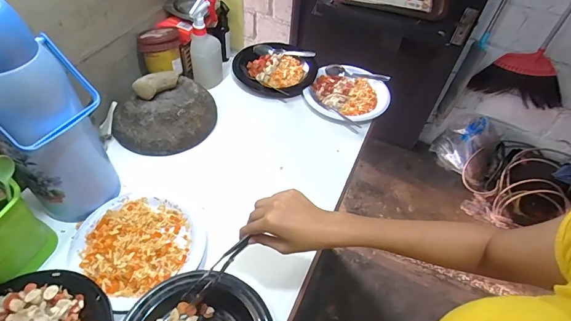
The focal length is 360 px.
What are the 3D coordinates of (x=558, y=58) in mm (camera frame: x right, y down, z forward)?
(1046, -390, 1365)

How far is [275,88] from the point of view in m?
0.937

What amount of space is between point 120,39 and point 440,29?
1023mm

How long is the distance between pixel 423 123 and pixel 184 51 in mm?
1463

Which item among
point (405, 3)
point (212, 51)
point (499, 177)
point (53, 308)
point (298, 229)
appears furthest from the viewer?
point (499, 177)

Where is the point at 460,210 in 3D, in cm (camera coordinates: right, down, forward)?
(86.9, 24.6, 176.8)

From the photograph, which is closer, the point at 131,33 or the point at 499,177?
the point at 131,33

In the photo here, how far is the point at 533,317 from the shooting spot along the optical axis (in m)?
0.231

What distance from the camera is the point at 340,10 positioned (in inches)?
51.42

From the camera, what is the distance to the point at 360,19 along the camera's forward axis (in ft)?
4.493

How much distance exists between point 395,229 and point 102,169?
529mm

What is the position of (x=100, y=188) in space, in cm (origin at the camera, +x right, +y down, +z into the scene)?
(-34.9, 5.3, 67.3)

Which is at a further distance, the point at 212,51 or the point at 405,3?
the point at 405,3

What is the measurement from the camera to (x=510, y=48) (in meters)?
1.443

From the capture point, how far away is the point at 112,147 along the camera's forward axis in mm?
786

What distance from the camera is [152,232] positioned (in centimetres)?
64.3

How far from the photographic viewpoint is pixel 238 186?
0.786 metres

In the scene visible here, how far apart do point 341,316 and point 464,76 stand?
1181 mm

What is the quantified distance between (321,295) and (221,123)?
0.897 metres

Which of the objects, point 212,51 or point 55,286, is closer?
point 55,286

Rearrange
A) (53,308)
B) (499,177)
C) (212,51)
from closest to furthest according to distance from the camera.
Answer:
(53,308) → (212,51) → (499,177)

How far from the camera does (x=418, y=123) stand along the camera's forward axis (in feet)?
6.382

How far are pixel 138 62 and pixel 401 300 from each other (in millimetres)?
1275
